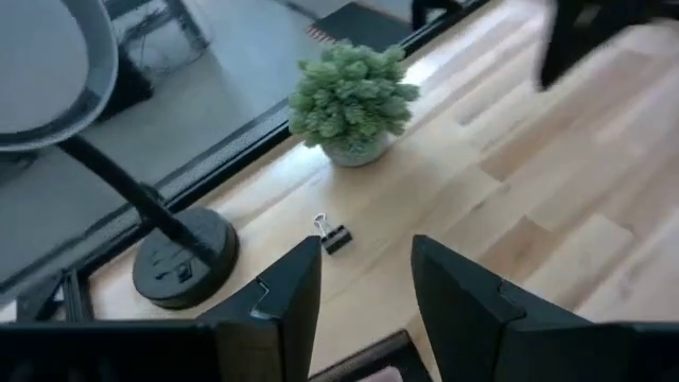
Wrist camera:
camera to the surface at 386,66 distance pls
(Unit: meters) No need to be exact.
Around 0.36 meters.
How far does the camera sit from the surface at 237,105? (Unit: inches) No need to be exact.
I'd say 89 inches.
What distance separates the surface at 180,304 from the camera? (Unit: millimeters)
The camera is 377 millimeters from the surface at 180,304.
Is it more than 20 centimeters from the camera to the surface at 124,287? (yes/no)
yes
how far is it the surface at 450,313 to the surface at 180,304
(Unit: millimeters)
Around 374 millimeters, point to point.
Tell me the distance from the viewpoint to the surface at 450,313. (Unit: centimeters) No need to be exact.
It's about 8 centimeters away.
